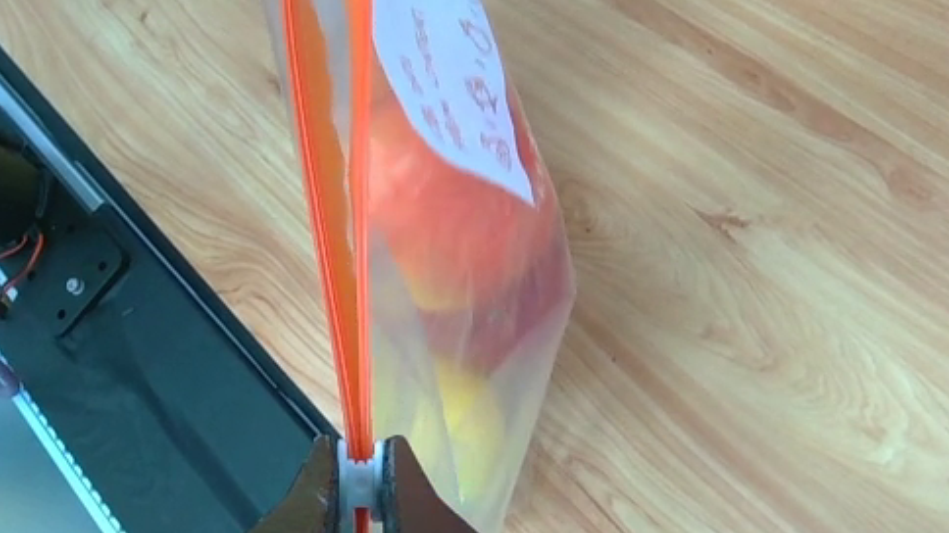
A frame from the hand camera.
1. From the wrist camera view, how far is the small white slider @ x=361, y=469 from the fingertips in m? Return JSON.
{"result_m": 0.018}
